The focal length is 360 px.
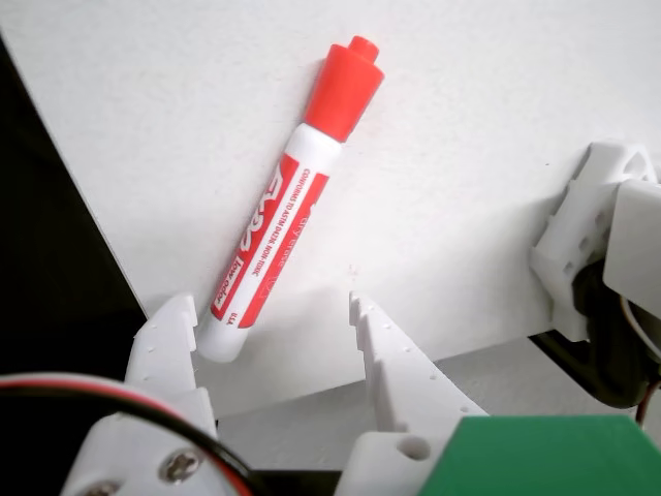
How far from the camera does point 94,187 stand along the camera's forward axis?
0.460 ft

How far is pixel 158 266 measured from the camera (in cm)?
15.8

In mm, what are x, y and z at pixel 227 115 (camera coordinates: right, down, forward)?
(-39, -53, 138)

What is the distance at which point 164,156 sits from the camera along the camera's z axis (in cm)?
14.1

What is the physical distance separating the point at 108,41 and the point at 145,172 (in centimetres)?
4.5

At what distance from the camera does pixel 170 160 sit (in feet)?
0.465

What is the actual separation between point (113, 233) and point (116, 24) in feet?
0.252

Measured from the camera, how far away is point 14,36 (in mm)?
117

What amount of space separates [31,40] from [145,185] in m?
0.059

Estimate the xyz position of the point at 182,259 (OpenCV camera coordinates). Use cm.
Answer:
(-6.5, 0.3, 15.9)

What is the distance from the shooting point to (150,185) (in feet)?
0.473

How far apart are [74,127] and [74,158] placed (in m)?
0.011

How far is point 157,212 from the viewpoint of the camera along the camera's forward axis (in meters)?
0.149

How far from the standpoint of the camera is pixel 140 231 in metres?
0.151

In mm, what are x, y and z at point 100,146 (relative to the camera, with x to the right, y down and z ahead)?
(-86, -40, 136)

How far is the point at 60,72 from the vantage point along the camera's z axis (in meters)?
0.125
